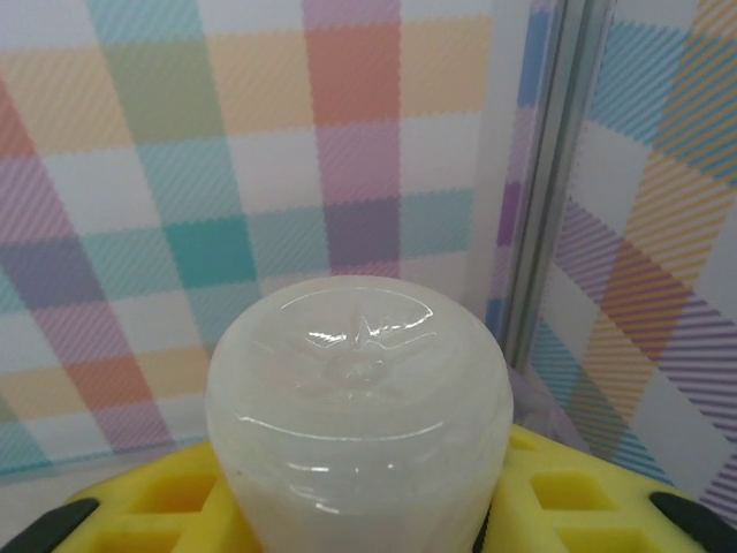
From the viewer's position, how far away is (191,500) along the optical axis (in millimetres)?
70

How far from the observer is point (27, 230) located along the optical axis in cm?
46.1

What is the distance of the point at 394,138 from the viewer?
47.5 cm

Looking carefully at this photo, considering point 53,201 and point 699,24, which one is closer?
point 699,24

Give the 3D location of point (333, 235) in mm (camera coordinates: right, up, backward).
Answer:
(-35, 49, -529)

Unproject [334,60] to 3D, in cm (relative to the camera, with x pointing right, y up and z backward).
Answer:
(-2.7, 20.4, -42.2)

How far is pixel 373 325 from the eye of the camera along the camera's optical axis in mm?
83

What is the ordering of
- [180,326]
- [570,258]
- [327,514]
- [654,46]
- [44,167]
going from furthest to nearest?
[180,326] > [570,258] > [44,167] > [654,46] > [327,514]

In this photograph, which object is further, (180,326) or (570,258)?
(180,326)

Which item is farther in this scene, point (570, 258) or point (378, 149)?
point (570, 258)

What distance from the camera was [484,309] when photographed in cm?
64.1

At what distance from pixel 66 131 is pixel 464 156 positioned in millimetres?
397

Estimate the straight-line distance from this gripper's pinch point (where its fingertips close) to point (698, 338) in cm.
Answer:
38.4

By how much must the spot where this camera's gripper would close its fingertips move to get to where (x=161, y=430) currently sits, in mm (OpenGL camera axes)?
(-297, -188, -568)

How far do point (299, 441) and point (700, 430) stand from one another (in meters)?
0.44

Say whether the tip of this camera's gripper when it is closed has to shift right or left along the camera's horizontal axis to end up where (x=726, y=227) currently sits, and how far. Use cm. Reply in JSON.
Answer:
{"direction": "right", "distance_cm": 26.4}

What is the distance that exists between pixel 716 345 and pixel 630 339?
0.10 meters

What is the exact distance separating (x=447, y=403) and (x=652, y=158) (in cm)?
41.3

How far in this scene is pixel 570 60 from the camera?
436 mm

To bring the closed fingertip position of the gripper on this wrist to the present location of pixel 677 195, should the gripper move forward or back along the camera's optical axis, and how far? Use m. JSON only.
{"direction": "forward", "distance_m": 0.272}

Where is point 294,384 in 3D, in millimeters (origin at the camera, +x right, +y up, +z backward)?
(-11, -17, -71)

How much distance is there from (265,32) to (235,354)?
40.2 centimetres

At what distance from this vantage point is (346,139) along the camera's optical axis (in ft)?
1.53

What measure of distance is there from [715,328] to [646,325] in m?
0.07

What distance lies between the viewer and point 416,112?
0.46m

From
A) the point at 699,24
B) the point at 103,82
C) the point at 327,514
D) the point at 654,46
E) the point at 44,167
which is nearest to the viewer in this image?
the point at 327,514

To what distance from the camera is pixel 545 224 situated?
53.4 cm
